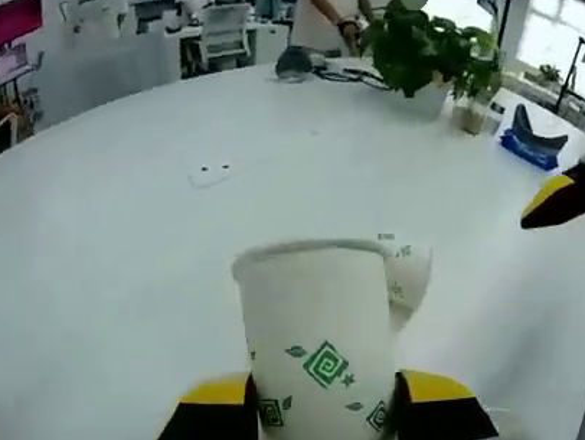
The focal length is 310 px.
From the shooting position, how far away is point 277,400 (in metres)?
0.087

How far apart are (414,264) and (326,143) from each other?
1.124ft

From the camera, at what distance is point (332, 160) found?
1.609 feet

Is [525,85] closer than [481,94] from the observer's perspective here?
No

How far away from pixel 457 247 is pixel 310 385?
33.7 cm

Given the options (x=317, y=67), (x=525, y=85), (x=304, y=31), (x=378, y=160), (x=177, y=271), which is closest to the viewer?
(x=177, y=271)

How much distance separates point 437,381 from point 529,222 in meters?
0.122

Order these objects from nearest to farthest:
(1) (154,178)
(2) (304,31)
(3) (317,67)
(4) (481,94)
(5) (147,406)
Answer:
(5) (147,406), (1) (154,178), (4) (481,94), (3) (317,67), (2) (304,31)

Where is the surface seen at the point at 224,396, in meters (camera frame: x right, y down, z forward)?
(-0.024, 0.058, 0.088)

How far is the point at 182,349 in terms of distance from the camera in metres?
0.241

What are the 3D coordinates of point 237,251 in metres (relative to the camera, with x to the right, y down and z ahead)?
(-0.062, 0.035, 0.332)

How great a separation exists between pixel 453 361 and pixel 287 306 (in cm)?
23.1

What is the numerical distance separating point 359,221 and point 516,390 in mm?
273

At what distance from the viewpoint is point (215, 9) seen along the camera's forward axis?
219.6cm

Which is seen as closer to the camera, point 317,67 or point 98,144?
point 98,144

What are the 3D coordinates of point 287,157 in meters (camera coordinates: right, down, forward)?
(-0.009, -0.101, 0.492)

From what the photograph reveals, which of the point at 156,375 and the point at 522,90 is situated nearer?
the point at 156,375

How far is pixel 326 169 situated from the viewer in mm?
469

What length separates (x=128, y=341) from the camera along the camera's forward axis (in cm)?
24.1

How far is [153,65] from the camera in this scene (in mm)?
791

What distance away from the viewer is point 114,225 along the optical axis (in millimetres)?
356

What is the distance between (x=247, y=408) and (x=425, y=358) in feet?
0.705

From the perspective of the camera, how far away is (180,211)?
15.03 inches
